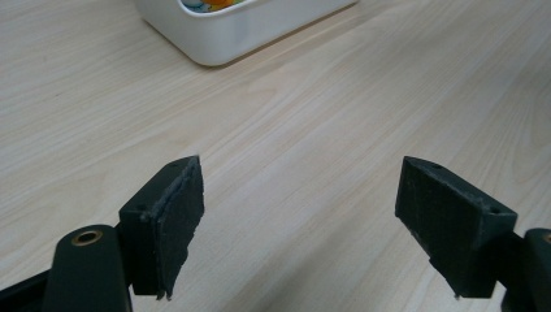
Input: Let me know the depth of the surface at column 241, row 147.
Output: 19 centimeters
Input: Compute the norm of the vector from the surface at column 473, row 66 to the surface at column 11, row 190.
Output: 36 centimeters
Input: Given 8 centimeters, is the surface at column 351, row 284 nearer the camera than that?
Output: no
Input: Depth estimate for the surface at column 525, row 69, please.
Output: 25 centimeters
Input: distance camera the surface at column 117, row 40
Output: 25 centimeters
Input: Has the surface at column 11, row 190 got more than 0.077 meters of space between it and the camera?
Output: yes
